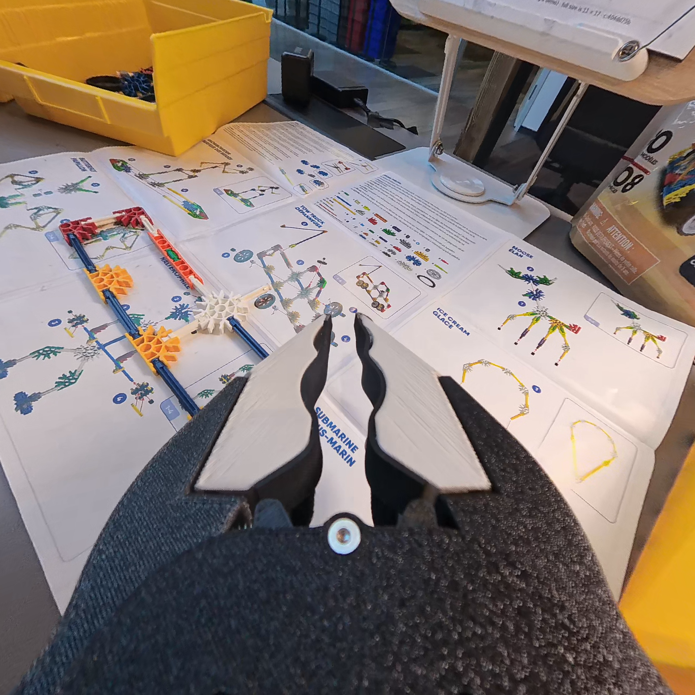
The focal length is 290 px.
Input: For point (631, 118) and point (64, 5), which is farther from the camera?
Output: Point (631, 118)
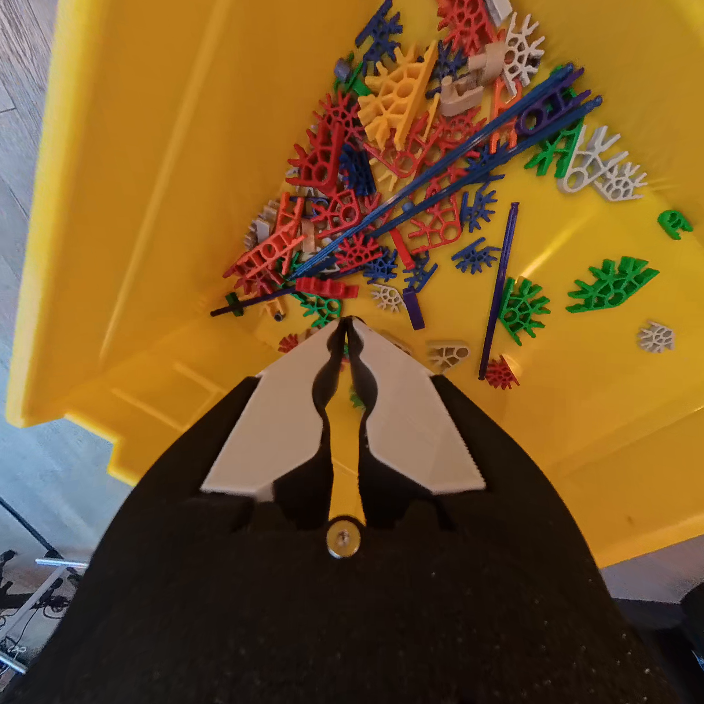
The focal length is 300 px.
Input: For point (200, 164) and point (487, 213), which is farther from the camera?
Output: Point (487, 213)
